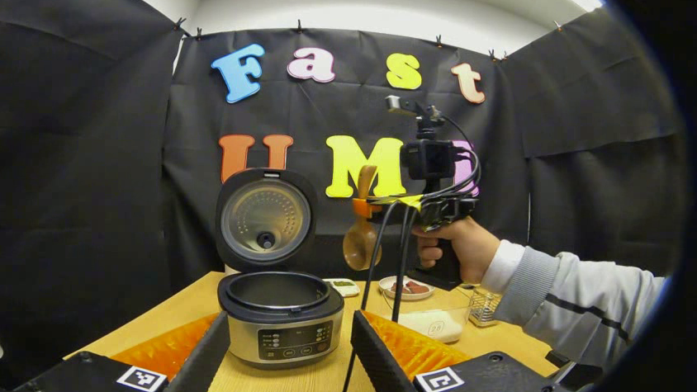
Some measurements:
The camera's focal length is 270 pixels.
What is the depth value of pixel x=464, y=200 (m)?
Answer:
0.30 m
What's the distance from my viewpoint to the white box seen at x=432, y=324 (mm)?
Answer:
462 mm
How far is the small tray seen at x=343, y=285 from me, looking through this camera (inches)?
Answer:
34 in
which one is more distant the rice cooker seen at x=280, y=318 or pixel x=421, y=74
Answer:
Pixel x=421, y=74
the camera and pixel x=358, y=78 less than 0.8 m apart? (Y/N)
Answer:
N
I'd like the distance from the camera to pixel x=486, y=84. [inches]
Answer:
49 in
